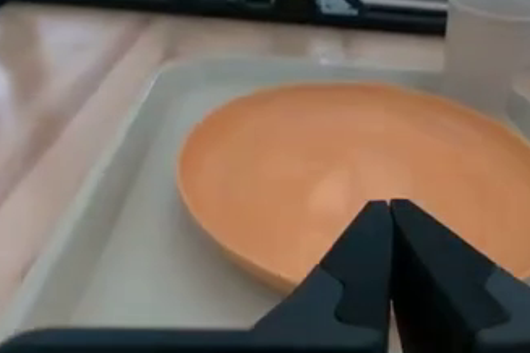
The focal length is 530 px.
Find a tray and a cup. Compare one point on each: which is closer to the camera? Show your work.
Tray: pixel (132, 271), depth: about 27.4 cm
Cup: pixel (496, 20), depth: about 41.4 cm
Depths: 27.4 < 41.4
Closer to the camera: tray
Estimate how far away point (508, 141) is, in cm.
38.5
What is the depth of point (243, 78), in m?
0.503
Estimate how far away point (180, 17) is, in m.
0.655
